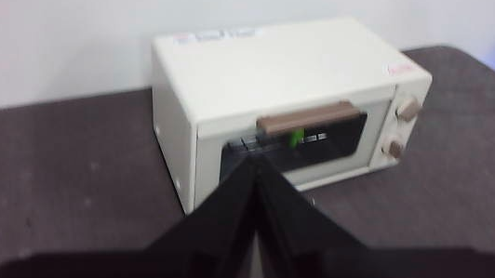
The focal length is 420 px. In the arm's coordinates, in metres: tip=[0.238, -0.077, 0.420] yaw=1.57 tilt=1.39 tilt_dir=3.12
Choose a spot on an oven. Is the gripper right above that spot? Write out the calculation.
Oven: at (288, 102)
Spot straight below the gripper: below the image
Error right in the image ≈ 0.059 m
Error up in the image ≈ 0.343 m
Image right, in the arm's axes = (cos(yaw), sin(yaw)) = (cos(1.57), sin(1.57)) = (0.001, 1.000)
Image up, in the arm's axes = (-sin(yaw), cos(yaw)) = (-1.000, 0.001)
Move = error right × image right + error up × image up = 0.059 × (0.001, 1.000) + 0.343 × (-1.000, 0.001) = (-0.343, 0.059) m
New position = tip + move = (0.238, -0.077) + (-0.343, 0.059) = (-0.105, -0.018) m
Distance to move = √((-0.343)² + 0.059²) = 0.348 m
Lined up (within 0.02 m)? 0.348 ≥ 0.02, so no
